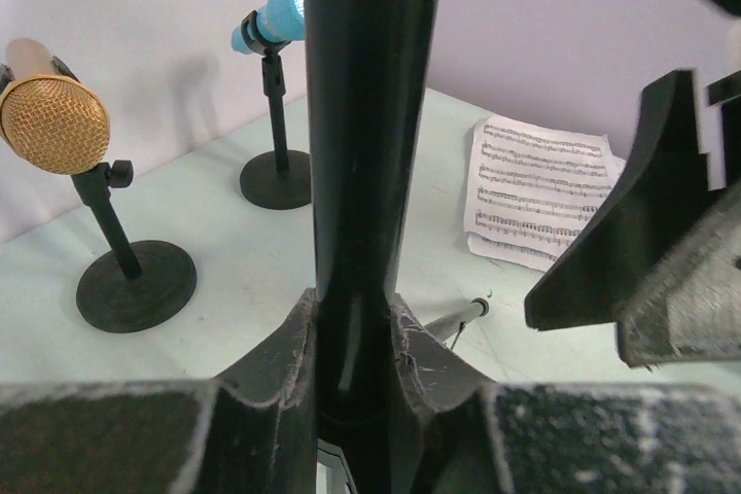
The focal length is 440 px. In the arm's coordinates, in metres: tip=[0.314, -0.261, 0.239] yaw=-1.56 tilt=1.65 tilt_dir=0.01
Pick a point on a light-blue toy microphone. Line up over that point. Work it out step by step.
Light-blue toy microphone: at (280, 28)
Going straight down, the gripper lands: below the image
Gap right in the image ≈ -0.070 m
Gap up in the image ≈ 0.313 m
Image right, in the arm's axes = (cos(yaw), sin(yaw)) = (cos(-1.56), sin(-1.56)) = (0.011, -1.000)
Image up, in the arm's axes = (-sin(yaw), cos(yaw)) = (1.000, 0.011)
Move = gap right * image right + gap up * image up = -0.070 * (0.011, -1.000) + 0.313 * (1.000, 0.011) = (0.312, 0.073) m
Target = tip + move = (0.314, -0.261) + (0.312, 0.073) = (0.626, -0.188) m
Length of the move = sqrt(0.312^2 + 0.073^2) = 0.320 m
Lined up already (within 0.02 m)? 0.320 >= 0.02, so no
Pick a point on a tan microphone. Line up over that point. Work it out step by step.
Tan microphone: at (53, 115)
Going straight down, the gripper lands: below the image
Gap right in the image ≈ -0.148 m
Gap up in the image ≈ 0.102 m
Image right, in the arm's axes = (cos(yaw), sin(yaw)) = (cos(-1.56), sin(-1.56)) = (0.011, -1.000)
Image up, in the arm's axes = (-sin(yaw), cos(yaw)) = (1.000, 0.011)
Move = gap right * image right + gap up * image up = -0.148 * (0.011, -1.000) + 0.102 * (1.000, 0.011) = (0.100, 0.149) m
Target = tip + move = (0.314, -0.261) + (0.100, 0.149) = (0.414, -0.112) m
Length of the move = sqrt(0.100^2 + 0.149^2) = 0.179 m
Lined up already (within 0.02 m)? 0.179 >= 0.02, so no
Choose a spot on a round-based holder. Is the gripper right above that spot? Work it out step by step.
Round-based holder: at (125, 306)
Going straight down, the gripper lands: below the image
Gap right in the image ≈ -0.215 m
Gap up in the image ≈ 0.162 m
Image right, in the arm's axes = (cos(yaw), sin(yaw)) = (cos(-1.56), sin(-1.56)) = (0.011, -1.000)
Image up, in the arm's axes = (-sin(yaw), cos(yaw)) = (1.000, 0.011)
Move = gap right * image right + gap up * image up = -0.215 * (0.011, -1.000) + 0.162 * (1.000, 0.011) = (0.160, 0.217) m
Target = tip + move = (0.314, -0.261) + (0.160, 0.217) = (0.474, -0.044) m
Length of the move = sqrt(0.160^2 + 0.217^2) = 0.270 m
Lined up (within 0.02 m)? 0.270 >= 0.02, so no
